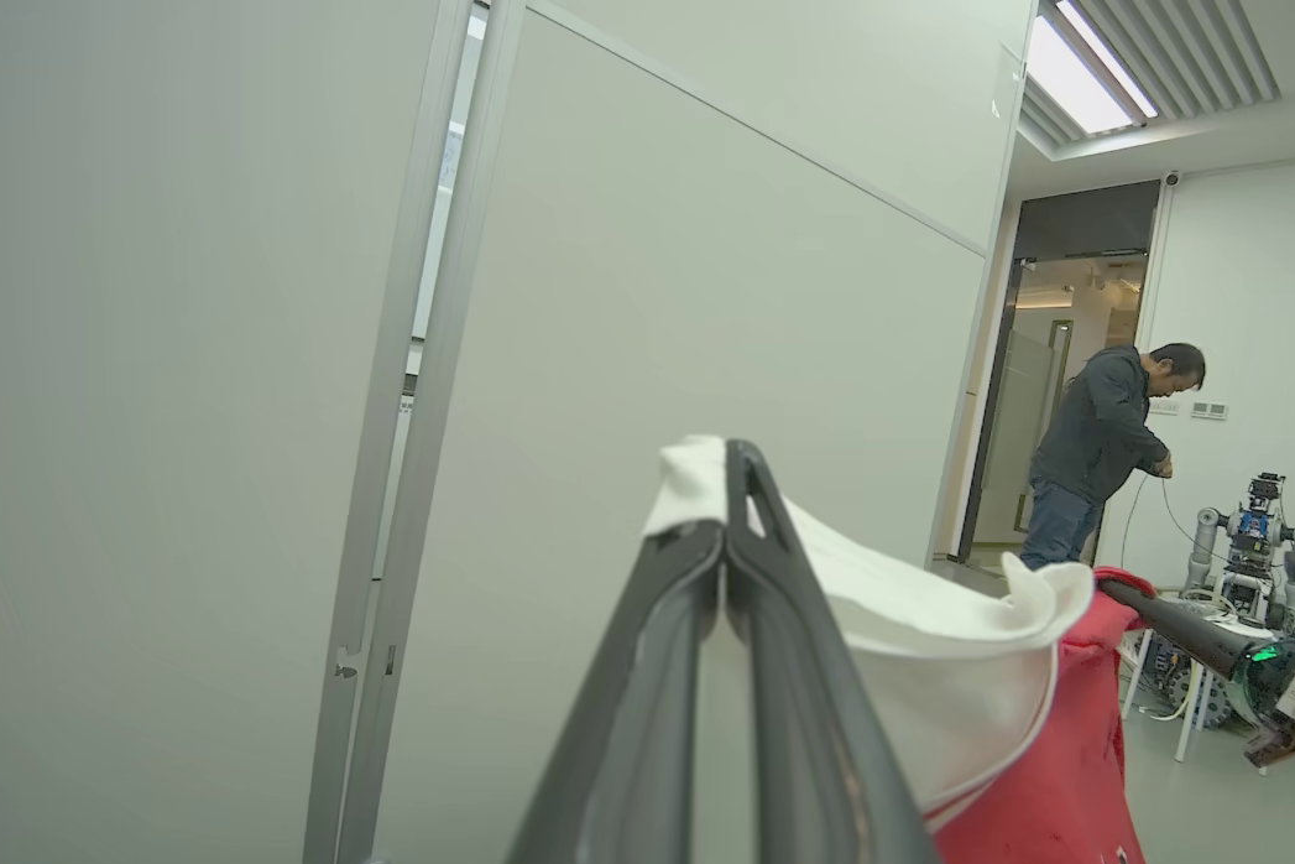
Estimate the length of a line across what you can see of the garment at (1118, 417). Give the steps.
Actual span: about 59.7 cm
Edges: (1082, 496), (1142, 367)
Span in the image = sqrt((1142 - 1082)^2 + (496 - 367)^2) = 142 px
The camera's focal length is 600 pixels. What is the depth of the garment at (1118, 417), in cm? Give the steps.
Depth = focal length * actual span / span in the image = 600 * 59.7 / 142 = 252.3 cm
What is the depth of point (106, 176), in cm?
49.0
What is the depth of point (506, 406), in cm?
73.6
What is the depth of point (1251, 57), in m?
2.595
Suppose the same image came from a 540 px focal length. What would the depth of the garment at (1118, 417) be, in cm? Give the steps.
Depth = focal length * actual span / span in the image = 540 * 59.7 / 142 = 227.0 cm
